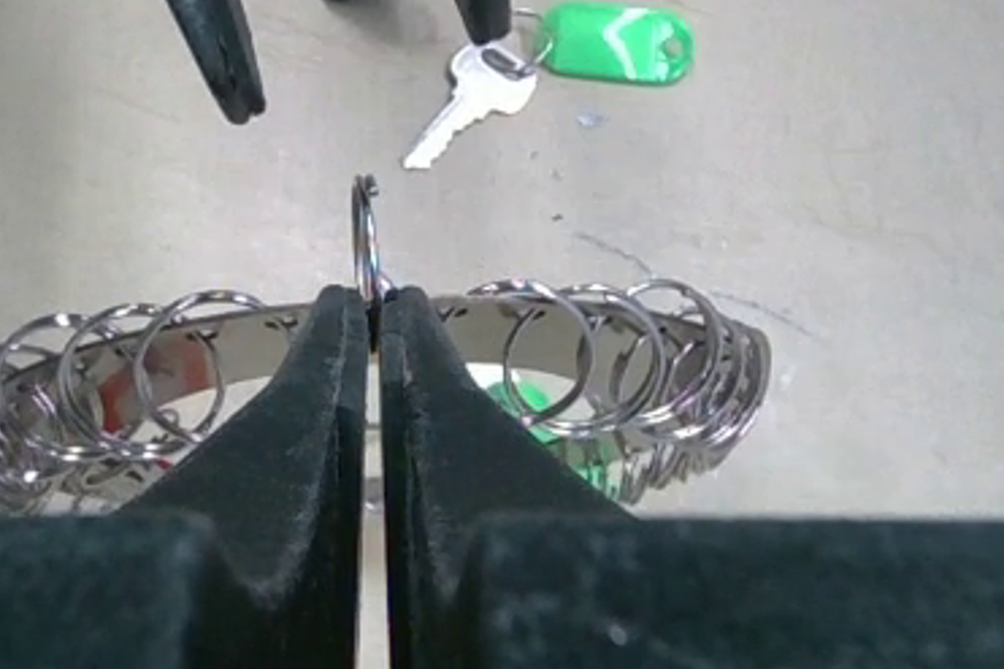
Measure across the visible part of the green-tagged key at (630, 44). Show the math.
Actual size ≈ 4.6 cm
Edges: (545, 35), (691, 51)
Size in pixels = √((691 - 545)² + (51 - 35)²) = 147 px
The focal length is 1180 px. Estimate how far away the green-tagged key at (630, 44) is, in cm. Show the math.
Depth = focal length · actual size / size in pixels = 1180 · 4.6 / 147 = 36.9 cm
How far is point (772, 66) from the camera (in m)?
0.369
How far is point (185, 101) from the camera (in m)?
0.336
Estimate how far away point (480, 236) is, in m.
0.323
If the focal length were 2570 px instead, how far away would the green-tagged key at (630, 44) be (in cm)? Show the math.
Depth = focal length · actual size / size in pixels = 2570 · 4.6 / 147 = 80.4 cm
